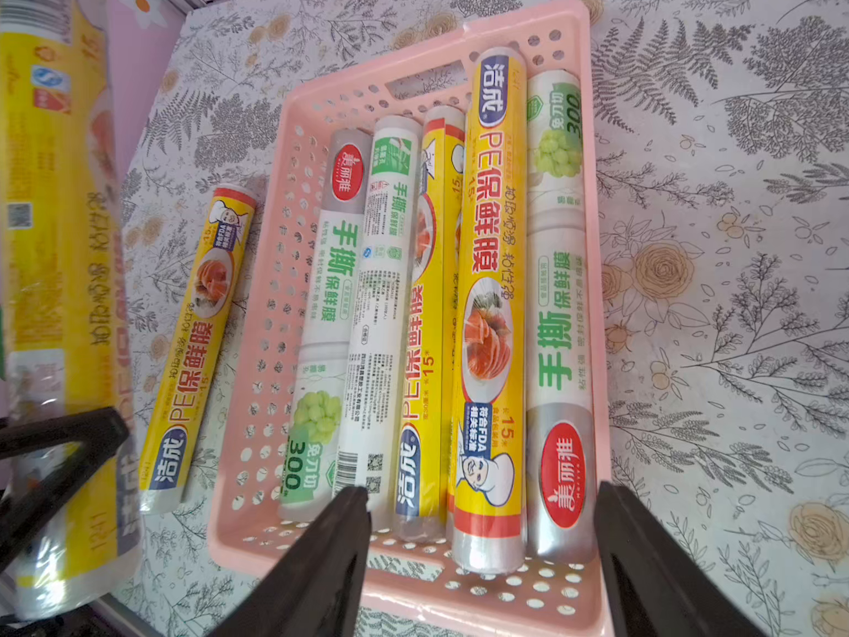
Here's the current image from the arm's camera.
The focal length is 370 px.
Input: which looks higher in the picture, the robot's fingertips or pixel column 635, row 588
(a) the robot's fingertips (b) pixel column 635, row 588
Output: a
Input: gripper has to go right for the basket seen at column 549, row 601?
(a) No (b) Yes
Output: b
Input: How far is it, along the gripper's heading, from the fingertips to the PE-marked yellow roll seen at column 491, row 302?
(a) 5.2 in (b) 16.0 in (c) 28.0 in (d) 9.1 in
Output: a
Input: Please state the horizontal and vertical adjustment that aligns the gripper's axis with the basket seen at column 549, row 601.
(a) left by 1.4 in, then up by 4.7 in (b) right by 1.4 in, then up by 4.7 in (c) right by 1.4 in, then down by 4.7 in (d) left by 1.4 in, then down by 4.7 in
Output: c
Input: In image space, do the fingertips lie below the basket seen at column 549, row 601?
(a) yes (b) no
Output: b
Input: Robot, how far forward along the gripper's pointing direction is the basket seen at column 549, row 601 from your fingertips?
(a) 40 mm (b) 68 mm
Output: a
